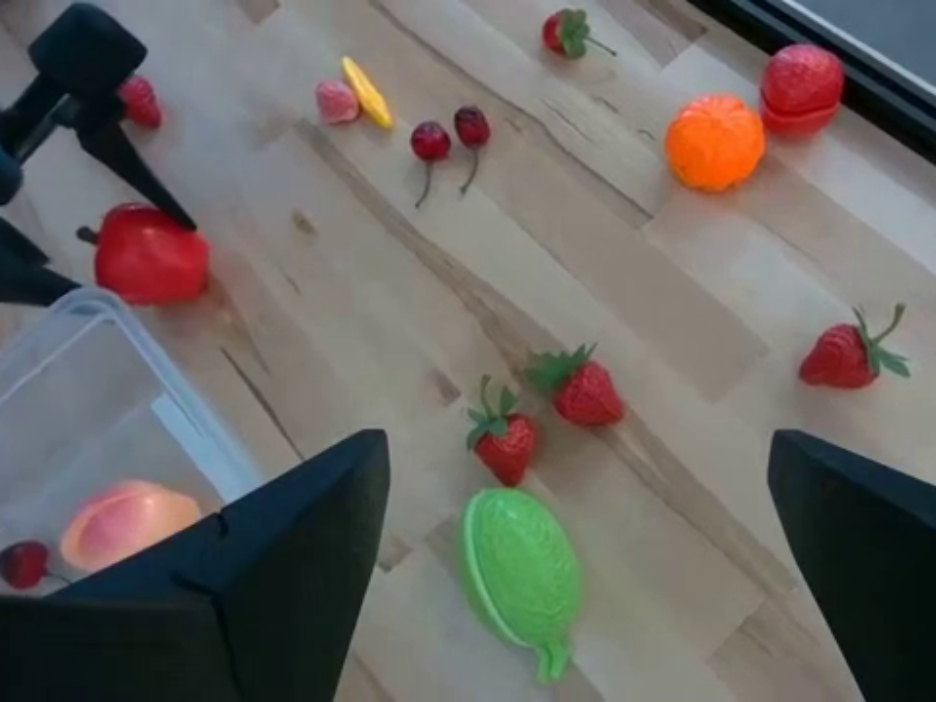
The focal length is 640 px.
Operator: If the robot picked up the red fruit seen at 845,359, which way would it have to carry it in the image to reach the orange seen at 716,135, down or up?
Robot: up
Operator: which vertical way in the frame should the gripper move to stay clear of the lime-green oval fruit seen at 521,564?
Robot: up
Operator: Which way across the photo must the red cherry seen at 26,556 be dragged so that it reaches the red fruit seen at 845,359? Answer right or left.
Robot: right
